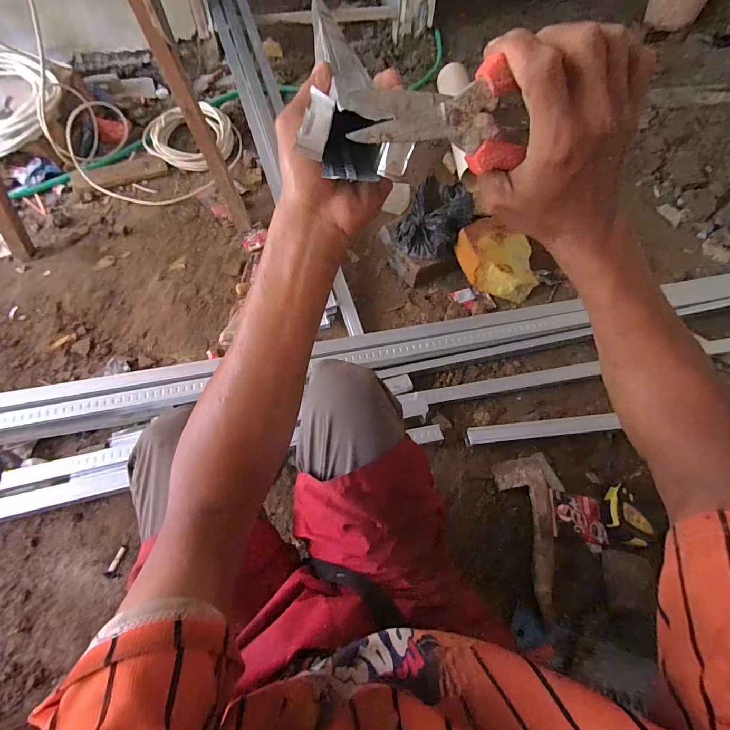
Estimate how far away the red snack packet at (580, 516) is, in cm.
77.3
